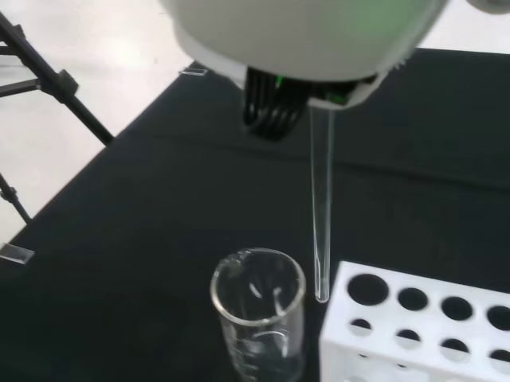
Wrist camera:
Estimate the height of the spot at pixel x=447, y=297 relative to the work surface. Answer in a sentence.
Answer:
The spot at pixel x=447, y=297 is 8.3 centimeters above the work surface.
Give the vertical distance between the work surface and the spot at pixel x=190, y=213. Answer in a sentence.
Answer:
Relative to the work surface, the height of the spot at pixel x=190, y=213 is 0.0 centimeters.
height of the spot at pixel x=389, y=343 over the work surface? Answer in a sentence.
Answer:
Measured up from the work surface, the spot at pixel x=389, y=343 is at 8.6 centimeters.
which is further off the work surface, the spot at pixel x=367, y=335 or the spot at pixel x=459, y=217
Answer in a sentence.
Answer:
The one that's higher is the spot at pixel x=367, y=335.
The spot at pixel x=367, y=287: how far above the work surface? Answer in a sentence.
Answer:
The spot at pixel x=367, y=287 is 7.9 centimeters above the work surface.
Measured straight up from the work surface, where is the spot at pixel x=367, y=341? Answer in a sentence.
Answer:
Relative to the work surface, the height of the spot at pixel x=367, y=341 is 8.6 centimeters.
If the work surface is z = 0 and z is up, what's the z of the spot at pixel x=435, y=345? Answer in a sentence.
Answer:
Measured up from the work surface, the spot at pixel x=435, y=345 is at 8.4 centimeters.
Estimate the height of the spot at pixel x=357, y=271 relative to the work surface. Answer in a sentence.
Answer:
Relative to the work surface, the height of the spot at pixel x=357, y=271 is 8.7 centimeters.
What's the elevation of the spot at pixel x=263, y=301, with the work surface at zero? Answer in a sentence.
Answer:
Relative to the work surface, the height of the spot at pixel x=263, y=301 is 5.4 centimeters.
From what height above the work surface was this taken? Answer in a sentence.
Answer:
The camera is 37.5 centimeters above the work surface.
